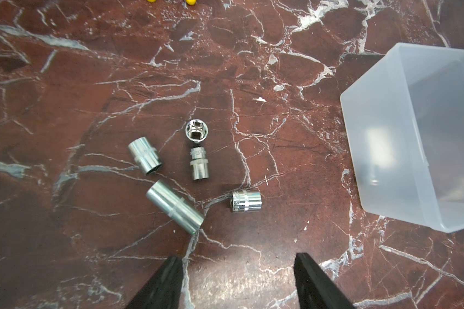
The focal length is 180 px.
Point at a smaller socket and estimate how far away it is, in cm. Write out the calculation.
Location: (144, 154)
Endpoints: (137, 139), (154, 171)
Apparent size = √((154 - 137)² + (171 - 139)²) = 36 px
Physical size ≈ 2.7 cm
Distance from the camera = focal length · physical size / apparent size = 180 · 2.7 / 36 = 13.5 cm
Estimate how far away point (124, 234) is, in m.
0.14
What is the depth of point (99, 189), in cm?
14.5
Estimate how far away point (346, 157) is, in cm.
21.0
